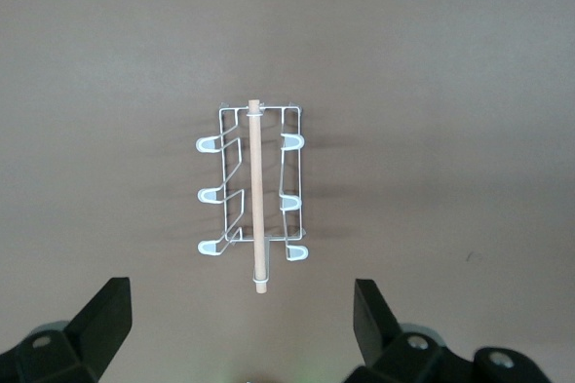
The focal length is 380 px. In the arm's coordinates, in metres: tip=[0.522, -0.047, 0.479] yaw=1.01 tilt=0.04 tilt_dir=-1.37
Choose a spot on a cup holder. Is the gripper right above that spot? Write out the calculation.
Cup holder: at (254, 199)
Spot straight below the gripper: (269, 161)
Gap right in the picture ≈ -0.015 m
Gap up in the picture ≈ -0.025 m
Picture right, in the arm's axes = (cos(yaw), sin(yaw)) = (cos(1.01), sin(1.01)) = (0.532, 0.847)
Picture up, in the arm's axes = (-sin(yaw), cos(yaw)) = (-0.847, 0.532)
Move = gap right · picture right + gap up · picture up = -0.015 · (0.532, 0.847) + (-0.025) · (-0.847, 0.532) = (0.013, -0.026) m
Goal = tip + move = (0.522, -0.047) + (0.013, -0.026) = (0.535, -0.073) m
Length of the move = √(0.013² + (-0.026)²) = 0.029 m
Lined up (within 0.02 m)? 0.029 ≥ 0.02, so no
